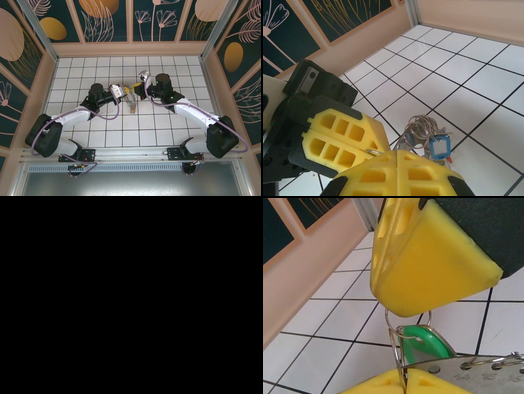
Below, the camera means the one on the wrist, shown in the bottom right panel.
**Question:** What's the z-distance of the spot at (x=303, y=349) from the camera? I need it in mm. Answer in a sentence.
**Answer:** The z-distance from the camera to the spot at (x=303, y=349) is 468 mm.

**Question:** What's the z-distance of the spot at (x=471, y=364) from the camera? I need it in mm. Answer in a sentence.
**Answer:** The z-distance from the camera to the spot at (x=471, y=364) is 99 mm.

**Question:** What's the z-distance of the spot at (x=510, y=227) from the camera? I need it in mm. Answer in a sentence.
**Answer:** The z-distance from the camera to the spot at (x=510, y=227) is 75 mm.

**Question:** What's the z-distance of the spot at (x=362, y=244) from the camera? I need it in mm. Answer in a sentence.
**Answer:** The z-distance from the camera to the spot at (x=362, y=244) is 732 mm.

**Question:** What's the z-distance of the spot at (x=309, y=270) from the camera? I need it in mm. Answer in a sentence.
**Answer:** The z-distance from the camera to the spot at (x=309, y=270) is 652 mm.

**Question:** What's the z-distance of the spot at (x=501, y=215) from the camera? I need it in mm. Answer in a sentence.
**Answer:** The z-distance from the camera to the spot at (x=501, y=215) is 74 mm.

